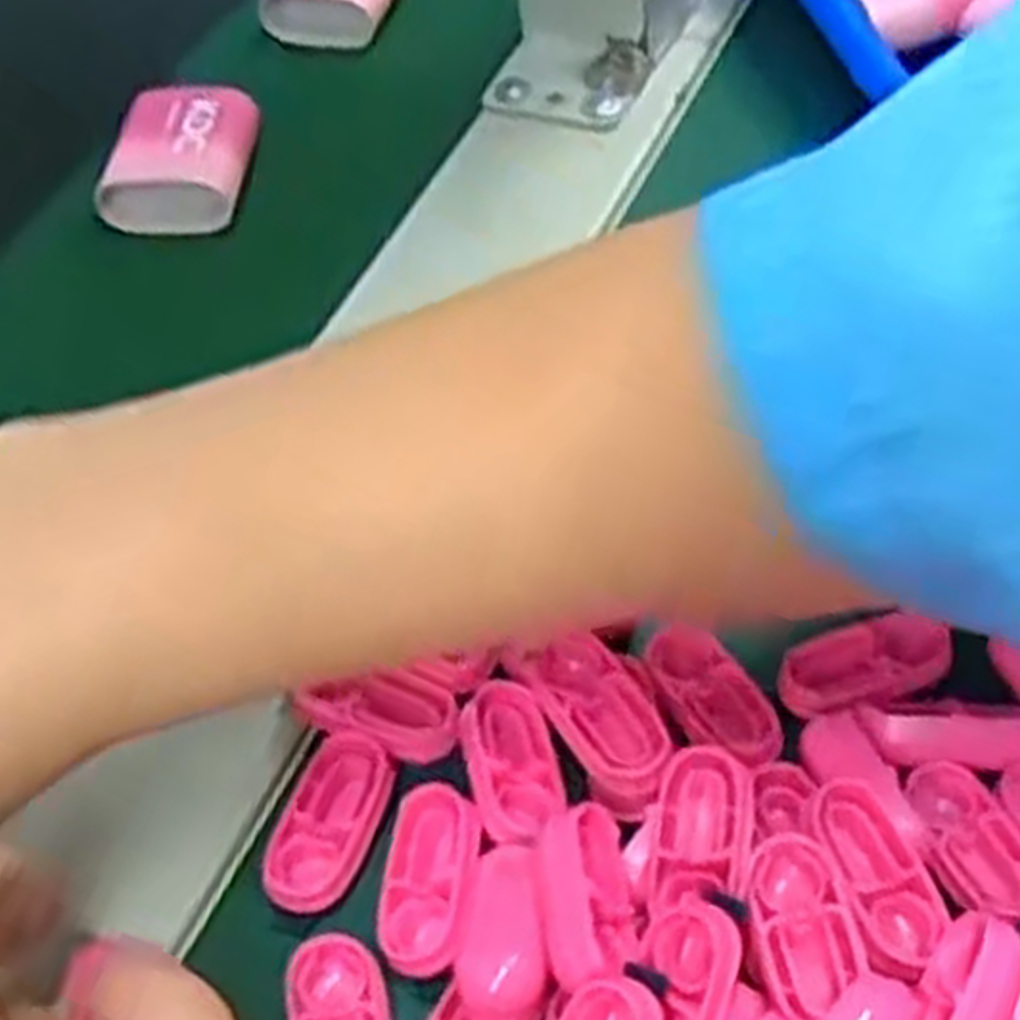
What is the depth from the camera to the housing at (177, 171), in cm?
39.6
